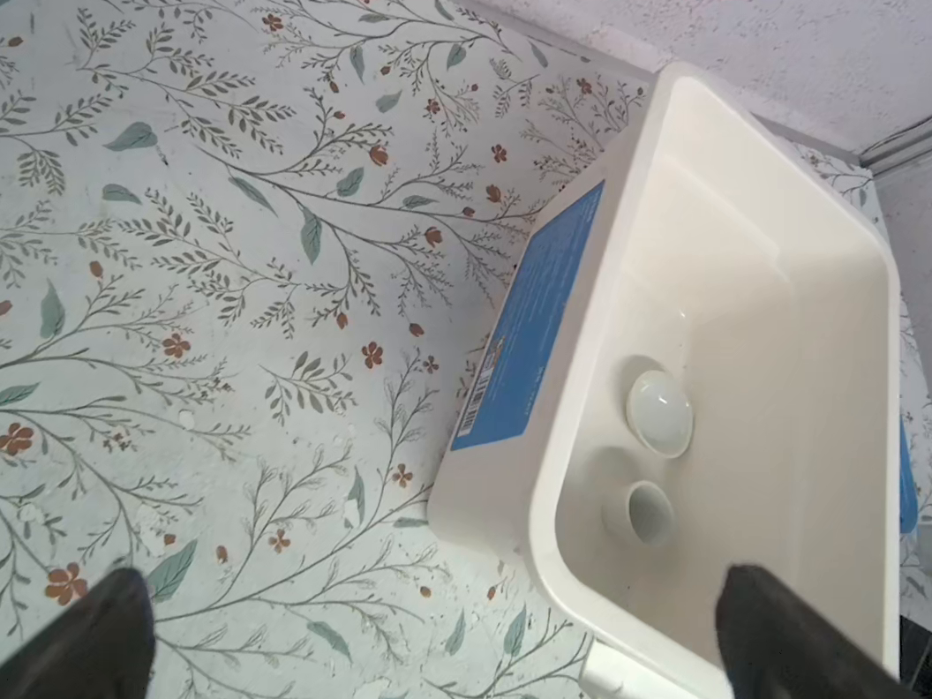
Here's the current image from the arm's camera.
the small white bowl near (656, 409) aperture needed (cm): 6.4
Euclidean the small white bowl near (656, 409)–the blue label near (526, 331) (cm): 17.7
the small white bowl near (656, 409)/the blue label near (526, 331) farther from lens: small white bowl
